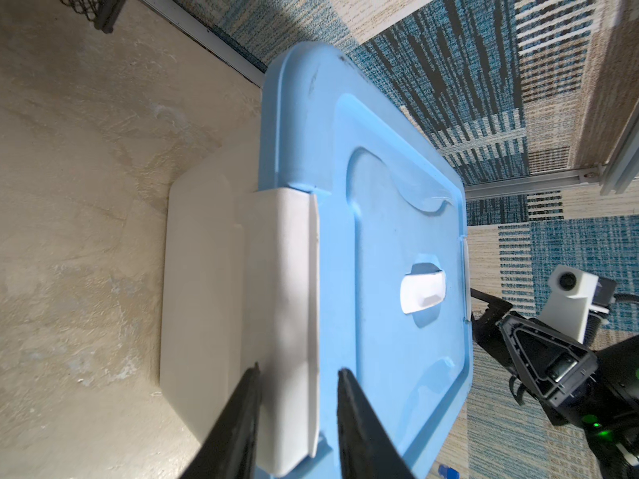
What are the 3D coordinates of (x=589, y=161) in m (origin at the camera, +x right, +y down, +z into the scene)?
(0.560, -0.152, 0.599)

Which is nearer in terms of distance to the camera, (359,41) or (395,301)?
(395,301)

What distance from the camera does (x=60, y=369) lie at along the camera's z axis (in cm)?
17.0

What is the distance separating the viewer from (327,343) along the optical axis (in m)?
0.113

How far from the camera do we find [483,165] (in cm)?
63.6

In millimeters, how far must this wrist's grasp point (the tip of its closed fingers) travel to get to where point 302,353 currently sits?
10

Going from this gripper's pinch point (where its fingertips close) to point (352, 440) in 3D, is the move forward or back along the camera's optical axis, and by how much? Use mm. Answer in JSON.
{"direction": "back", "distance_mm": 23}

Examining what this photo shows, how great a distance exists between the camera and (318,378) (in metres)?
0.102

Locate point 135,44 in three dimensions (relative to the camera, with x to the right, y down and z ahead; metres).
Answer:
(-0.159, -0.158, 0.216)

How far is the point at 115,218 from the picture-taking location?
0.651ft

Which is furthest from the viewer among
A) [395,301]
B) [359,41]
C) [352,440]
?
[359,41]

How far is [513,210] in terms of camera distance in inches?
27.88

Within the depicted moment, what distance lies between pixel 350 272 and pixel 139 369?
7.83 inches

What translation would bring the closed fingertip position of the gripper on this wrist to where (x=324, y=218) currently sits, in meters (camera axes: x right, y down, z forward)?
(0.009, -0.057, 0.018)

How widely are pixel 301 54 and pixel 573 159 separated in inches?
28.49

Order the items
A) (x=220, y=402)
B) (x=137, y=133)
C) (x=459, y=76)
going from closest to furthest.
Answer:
(x=220, y=402), (x=137, y=133), (x=459, y=76)

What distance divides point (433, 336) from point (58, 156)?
311 millimetres

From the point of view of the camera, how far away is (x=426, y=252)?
22.5cm

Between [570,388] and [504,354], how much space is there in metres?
0.060

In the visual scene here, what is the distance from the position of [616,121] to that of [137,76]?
2.231 feet

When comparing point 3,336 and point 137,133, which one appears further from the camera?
point 137,133

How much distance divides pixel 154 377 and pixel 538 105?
0.603 m

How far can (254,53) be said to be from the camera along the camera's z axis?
0.330 metres

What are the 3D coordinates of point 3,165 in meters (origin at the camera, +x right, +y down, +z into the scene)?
(-0.198, -0.043, 0.151)

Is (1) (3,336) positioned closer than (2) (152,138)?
Yes

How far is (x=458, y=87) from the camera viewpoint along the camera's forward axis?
1.307ft

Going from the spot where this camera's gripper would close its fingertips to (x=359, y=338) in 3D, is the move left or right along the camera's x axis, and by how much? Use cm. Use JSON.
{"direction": "right", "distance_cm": 2.7}
